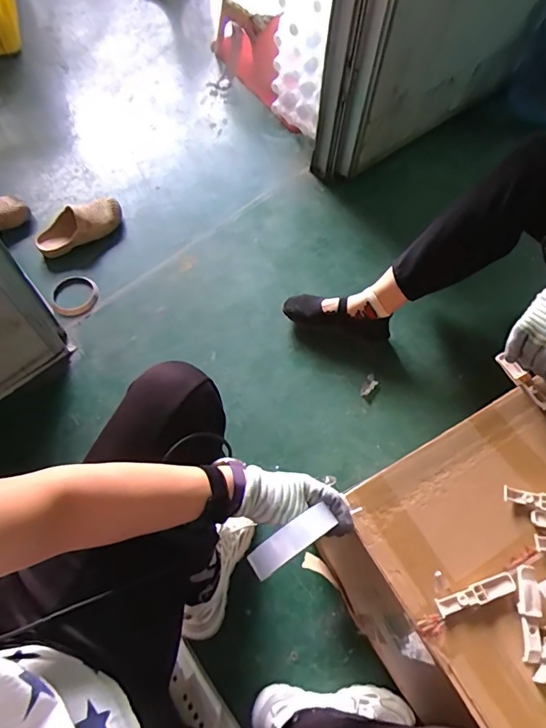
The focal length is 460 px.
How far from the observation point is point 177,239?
1.302 meters

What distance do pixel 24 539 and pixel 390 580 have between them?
409 millimetres

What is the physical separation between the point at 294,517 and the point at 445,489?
0.221 metres

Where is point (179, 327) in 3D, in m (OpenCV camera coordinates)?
(-0.227, -0.089, 1.117)

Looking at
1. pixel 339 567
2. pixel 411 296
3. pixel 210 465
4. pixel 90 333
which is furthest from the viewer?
pixel 90 333

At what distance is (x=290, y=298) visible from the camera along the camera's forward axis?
111.5 centimetres

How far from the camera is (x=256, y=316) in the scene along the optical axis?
111.8 cm

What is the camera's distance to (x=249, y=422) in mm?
1025

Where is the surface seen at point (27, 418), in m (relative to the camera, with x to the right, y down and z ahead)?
(-0.560, 0.125, 1.048)

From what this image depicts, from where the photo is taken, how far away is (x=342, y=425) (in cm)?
100.4

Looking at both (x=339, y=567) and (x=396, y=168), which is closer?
(x=339, y=567)

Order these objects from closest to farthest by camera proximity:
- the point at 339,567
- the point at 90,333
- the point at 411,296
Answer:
the point at 339,567 → the point at 411,296 → the point at 90,333

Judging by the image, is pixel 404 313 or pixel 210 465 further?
pixel 404 313

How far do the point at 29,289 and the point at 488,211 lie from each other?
0.932 meters

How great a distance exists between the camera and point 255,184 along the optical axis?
4.407ft

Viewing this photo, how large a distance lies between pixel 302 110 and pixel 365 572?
126.6 centimetres

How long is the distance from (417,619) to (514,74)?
169.9 centimetres

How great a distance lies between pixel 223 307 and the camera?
114.1cm

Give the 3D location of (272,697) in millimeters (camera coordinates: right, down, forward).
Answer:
(-1, 543, 747)

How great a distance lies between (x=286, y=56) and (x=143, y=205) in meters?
0.574

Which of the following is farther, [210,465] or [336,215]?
[336,215]

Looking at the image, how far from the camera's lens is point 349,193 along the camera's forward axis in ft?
4.304

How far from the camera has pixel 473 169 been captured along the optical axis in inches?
45.29
